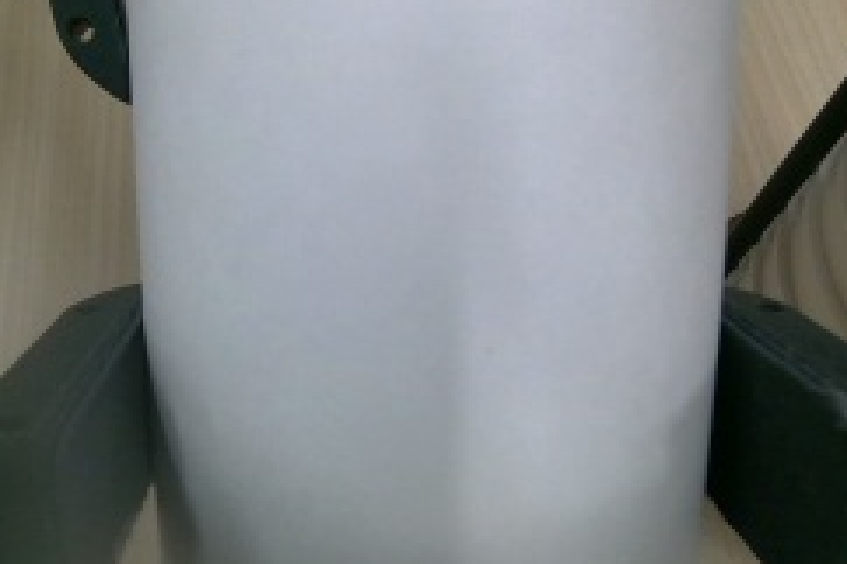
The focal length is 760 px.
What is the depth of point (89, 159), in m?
0.246
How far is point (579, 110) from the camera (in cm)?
6.6
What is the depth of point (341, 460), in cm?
7.1
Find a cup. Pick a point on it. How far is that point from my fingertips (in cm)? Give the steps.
Where the fingertips would meet: pixel (409, 330), depth ~ 11.2 cm
Cup: pixel (432, 131), depth ~ 6.5 cm
Ahead = object depth - fingertip depth = 6.5 - 11.2 = -4.7 cm
Right of the fingertips ~ -0.2 cm
Down from the fingertips ~ -2.0 cm
Total distance = sqrt(ahead**2 + right**2 + down**2) = sqrt((-4.7)**2 + (-0.2)**2 + (-2.0)**2) = 5.1 cm
